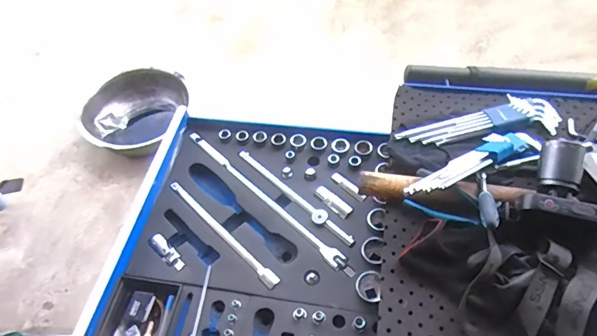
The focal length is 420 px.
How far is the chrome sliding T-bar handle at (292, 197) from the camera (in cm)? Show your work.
Edge pixels: (238, 155), (354, 243)
Real size ≈ 22.9 cm
Size in pixels = sqrt((354 - 238)^2 + (243 - 155)^2) = 146 px
Distance from the camera = focal length * real size / size in pixels = 420 * 22.9 / 146 = 65.9 cm
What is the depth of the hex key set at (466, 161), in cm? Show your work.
Edge pixels: (403, 189), (541, 146)
Real size ≈ 18.1 cm
Size in pixels = sqrt((541 - 403)^2 + (189 - 146)^2) = 145 px
Distance from the camera = focal length * real size / size in pixels = 420 * 18.1 / 145 = 52.4 cm
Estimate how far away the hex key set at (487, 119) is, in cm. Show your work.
Edge pixels: (393, 135), (561, 120)
Real size ≈ 24.1 cm
Size in pixels = sqrt((561 - 393)^2 + (135 - 120)^2) = 169 px
Distance from the camera = focal length * real size / size in pixels = 420 * 24.1 / 169 = 59.9 cm
